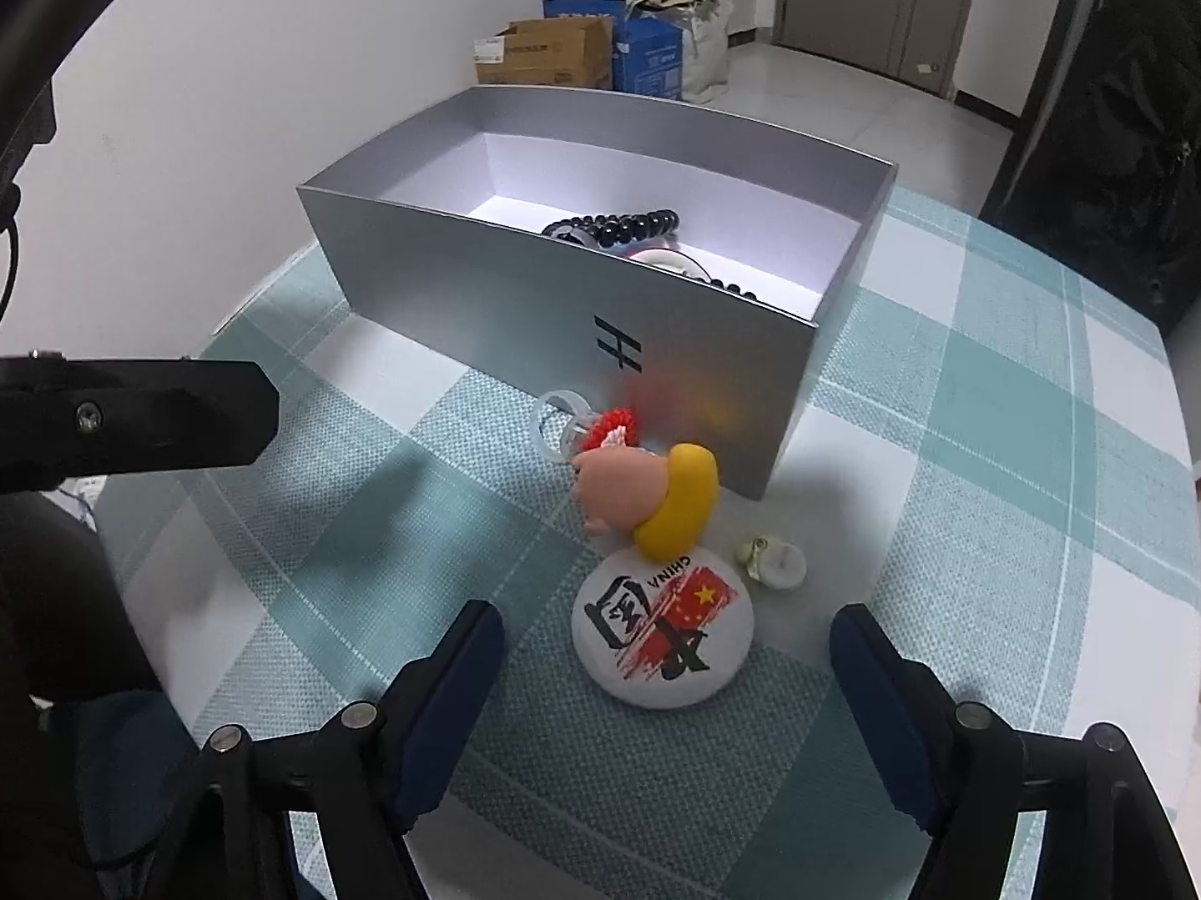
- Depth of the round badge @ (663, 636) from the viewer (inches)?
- about 4.4 in
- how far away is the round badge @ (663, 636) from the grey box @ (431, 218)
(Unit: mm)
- about 116 mm
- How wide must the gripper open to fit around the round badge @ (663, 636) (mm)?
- about 42 mm
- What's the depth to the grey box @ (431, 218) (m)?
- about 0.108 m
